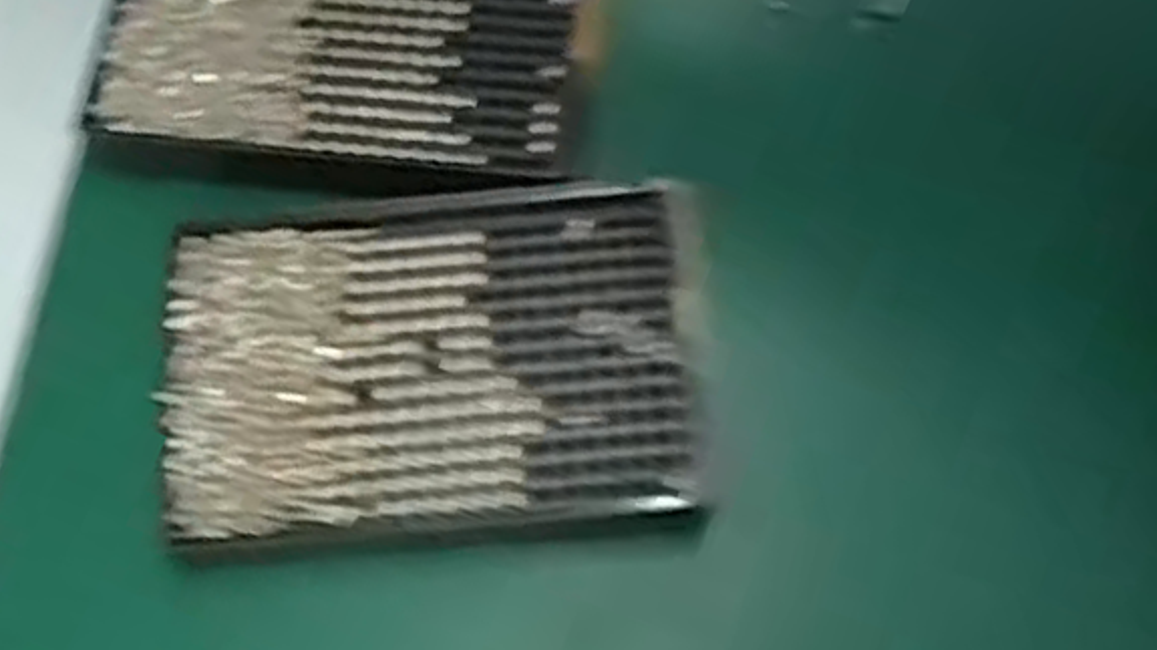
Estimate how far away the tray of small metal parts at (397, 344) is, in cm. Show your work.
Edges: (153, 394), (707, 344)
Actual size: about 14.7 cm
Size in the image = sqrt((707 - 153)^2 + (394 - 344)^2) = 556 px
Focal length: about 1380 px
Depth = focal length * actual size / size in the image = 1380 * 14.7 / 556 = 36.5 cm
